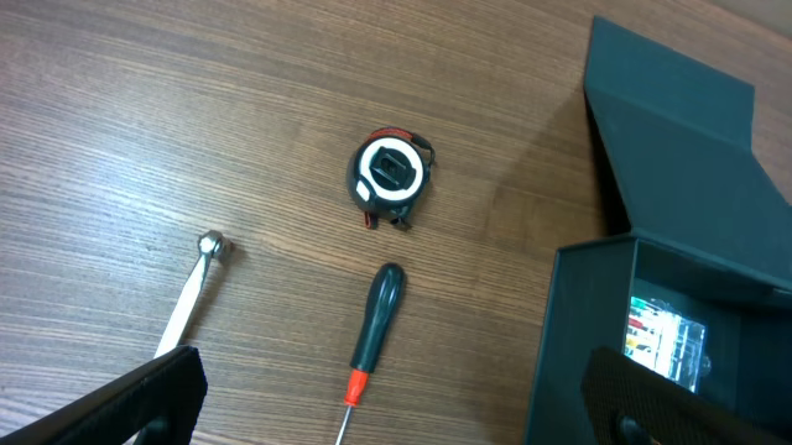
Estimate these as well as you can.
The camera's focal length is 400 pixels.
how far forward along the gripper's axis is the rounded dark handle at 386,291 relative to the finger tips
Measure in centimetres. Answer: 15.8
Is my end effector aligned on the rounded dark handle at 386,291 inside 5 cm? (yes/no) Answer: No.
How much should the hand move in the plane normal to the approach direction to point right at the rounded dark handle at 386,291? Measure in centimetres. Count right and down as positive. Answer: (-0.6, 9.2)
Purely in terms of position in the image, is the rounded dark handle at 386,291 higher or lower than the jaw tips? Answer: Higher.
